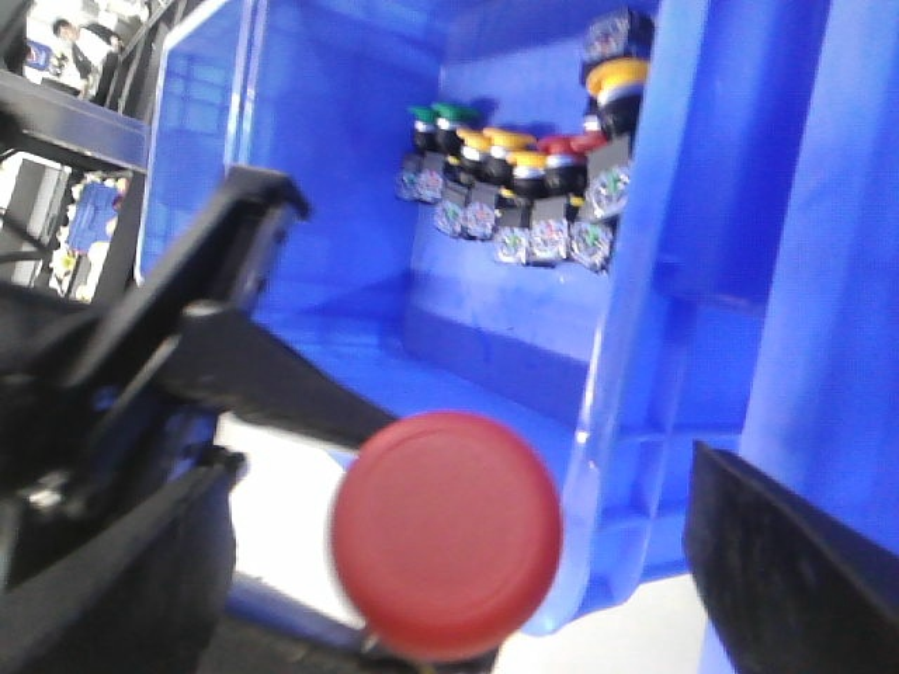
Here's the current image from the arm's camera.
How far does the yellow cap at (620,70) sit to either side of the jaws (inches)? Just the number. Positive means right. +3.2
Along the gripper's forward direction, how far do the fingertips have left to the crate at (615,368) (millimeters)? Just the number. 80
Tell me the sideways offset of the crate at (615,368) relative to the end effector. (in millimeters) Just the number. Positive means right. +44
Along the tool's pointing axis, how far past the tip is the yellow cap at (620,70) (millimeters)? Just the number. 271
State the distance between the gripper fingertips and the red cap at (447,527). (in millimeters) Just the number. 13
